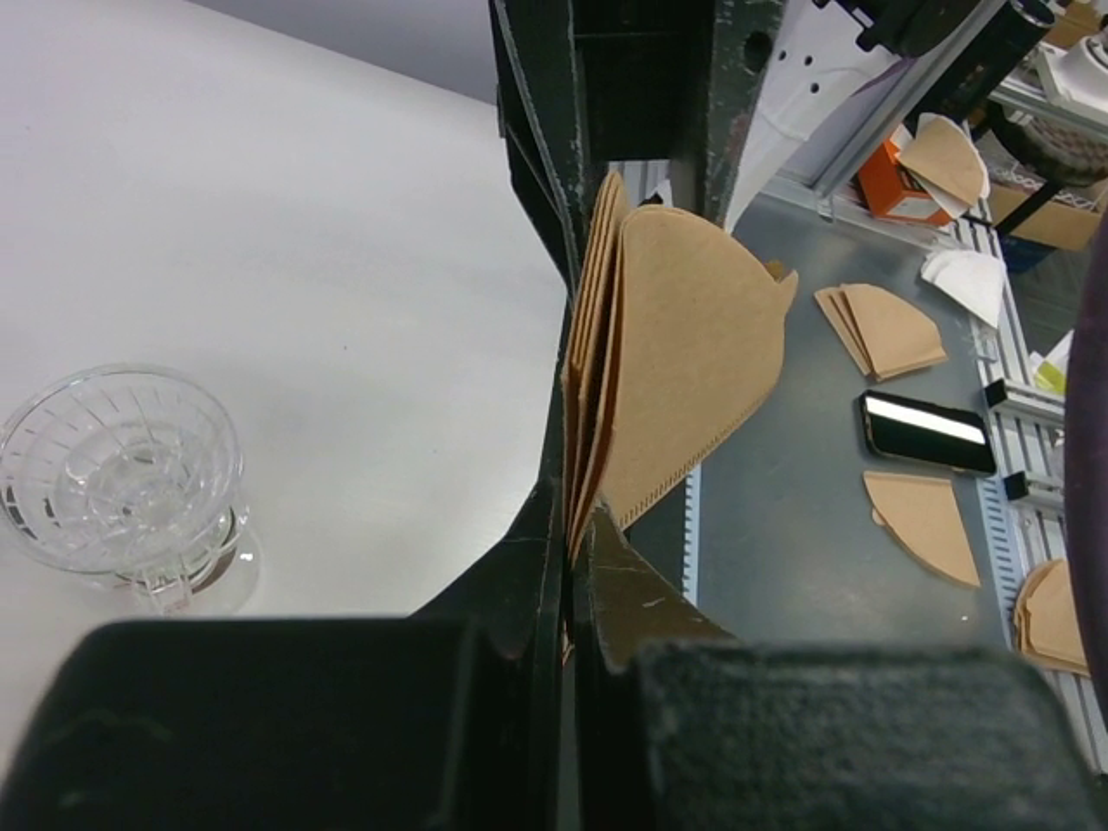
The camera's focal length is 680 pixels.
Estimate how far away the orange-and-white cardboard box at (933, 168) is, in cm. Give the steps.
Real size ~ 16.2 cm
Endpoints: (870, 207), (972, 145)
Size in the image = sqrt((972 - 870)**2 + (207 - 145)**2) = 119 px
Depth = focal length * real size / size in the image = 680 * 16.2 / 119 = 92.6 cm
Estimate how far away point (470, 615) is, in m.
0.078
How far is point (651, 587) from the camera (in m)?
0.089
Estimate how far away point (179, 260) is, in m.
0.600
